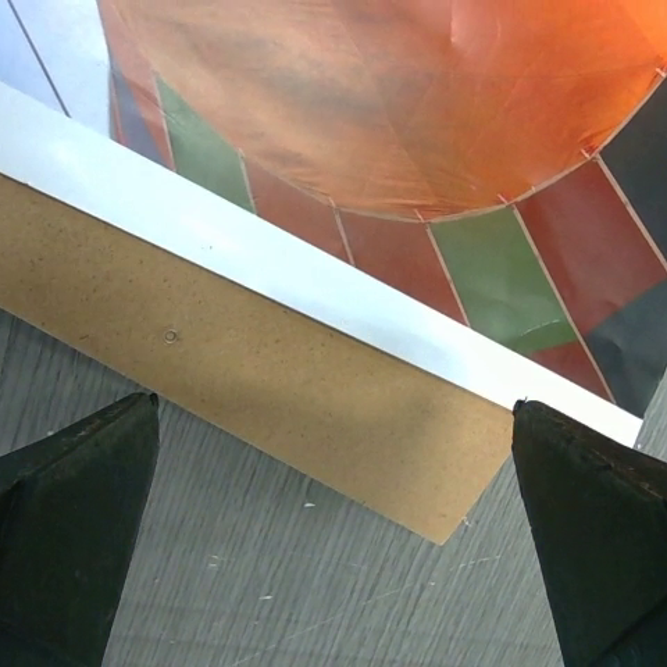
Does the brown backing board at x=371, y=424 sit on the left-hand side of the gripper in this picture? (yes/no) No.
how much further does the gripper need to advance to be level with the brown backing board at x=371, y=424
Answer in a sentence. Along the tool axis, the brown backing board at x=371, y=424 sits beyond the tool tip by 1 cm.
